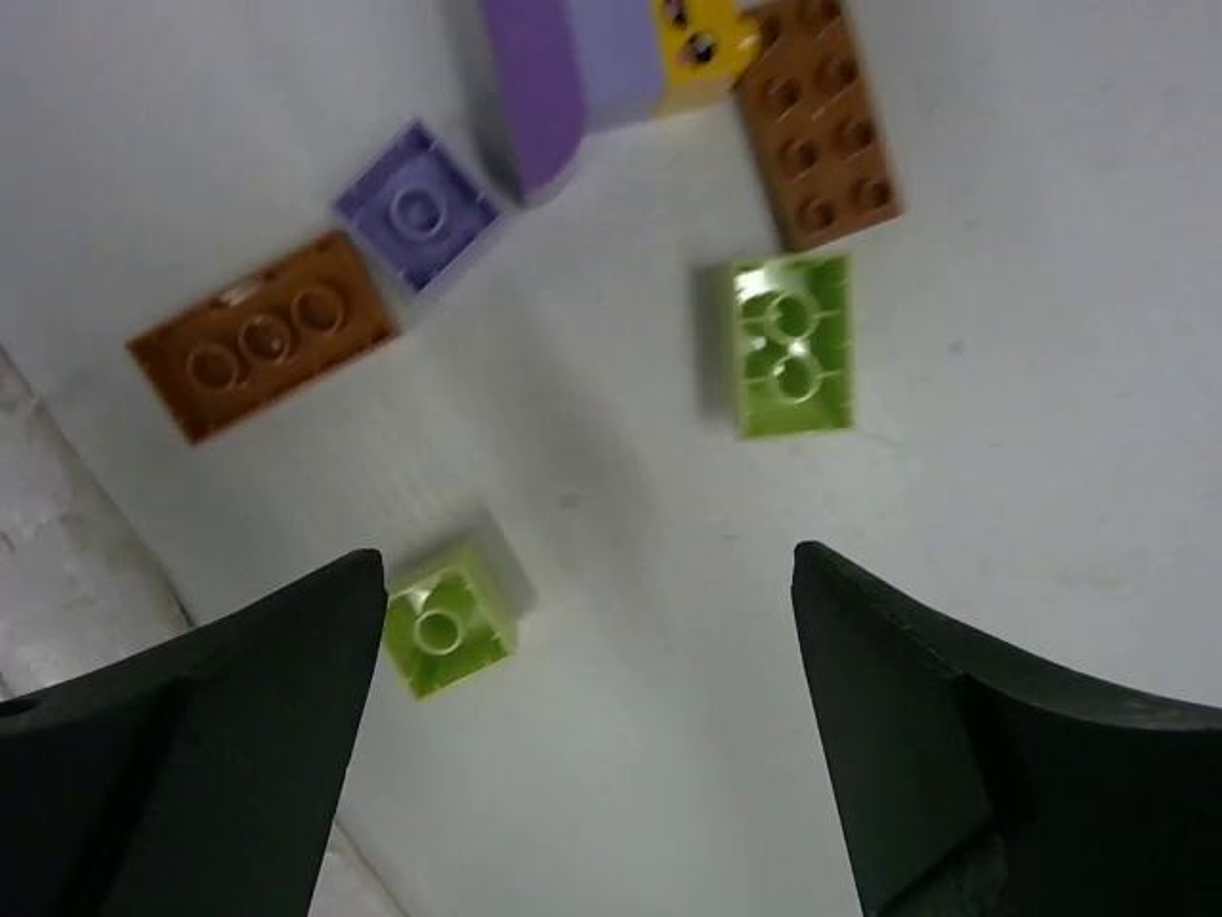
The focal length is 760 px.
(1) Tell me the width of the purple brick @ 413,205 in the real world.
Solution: 3.0 cm.
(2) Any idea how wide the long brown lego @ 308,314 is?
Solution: 3.0 cm.
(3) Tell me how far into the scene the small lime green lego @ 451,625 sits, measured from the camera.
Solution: 21.3 cm.
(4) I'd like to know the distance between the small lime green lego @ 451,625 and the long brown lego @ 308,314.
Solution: 9.3 cm.
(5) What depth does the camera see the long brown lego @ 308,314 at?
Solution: 20.0 cm.
